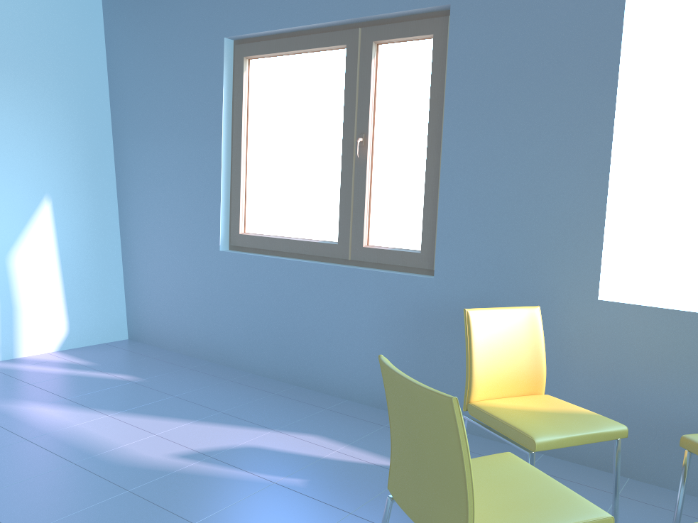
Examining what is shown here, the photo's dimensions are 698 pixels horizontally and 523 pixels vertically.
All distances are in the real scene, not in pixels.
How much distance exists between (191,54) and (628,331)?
116 inches

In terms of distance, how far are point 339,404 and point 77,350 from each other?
1899mm

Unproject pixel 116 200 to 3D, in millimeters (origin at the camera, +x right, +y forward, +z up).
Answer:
(-1629, 4428, 428)

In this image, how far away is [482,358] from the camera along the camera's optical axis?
2291mm

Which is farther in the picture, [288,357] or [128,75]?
[128,75]

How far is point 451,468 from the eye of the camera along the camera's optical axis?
1.34m

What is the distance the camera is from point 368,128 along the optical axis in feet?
10.6

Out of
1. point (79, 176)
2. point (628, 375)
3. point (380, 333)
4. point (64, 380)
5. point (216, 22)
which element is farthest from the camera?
point (79, 176)

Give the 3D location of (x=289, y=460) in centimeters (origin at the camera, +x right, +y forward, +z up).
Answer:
(-24, 258, -82)

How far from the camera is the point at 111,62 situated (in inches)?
172

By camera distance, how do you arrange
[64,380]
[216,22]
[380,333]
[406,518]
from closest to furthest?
[406,518]
[380,333]
[64,380]
[216,22]

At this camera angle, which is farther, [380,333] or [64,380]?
[64,380]

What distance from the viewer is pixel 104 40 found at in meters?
4.39

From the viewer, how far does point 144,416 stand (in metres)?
3.00

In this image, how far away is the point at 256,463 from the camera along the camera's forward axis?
2.54 m

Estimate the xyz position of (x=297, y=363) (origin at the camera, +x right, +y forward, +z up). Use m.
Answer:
(-0.29, 3.55, -0.58)

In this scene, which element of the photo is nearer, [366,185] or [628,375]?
[628,375]

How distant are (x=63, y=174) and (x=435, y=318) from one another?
266cm

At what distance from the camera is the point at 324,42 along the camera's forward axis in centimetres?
337

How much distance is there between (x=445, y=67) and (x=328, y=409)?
5.84 ft

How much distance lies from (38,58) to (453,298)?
3.05 m

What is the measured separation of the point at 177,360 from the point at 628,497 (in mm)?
2677

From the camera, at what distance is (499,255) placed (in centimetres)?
282
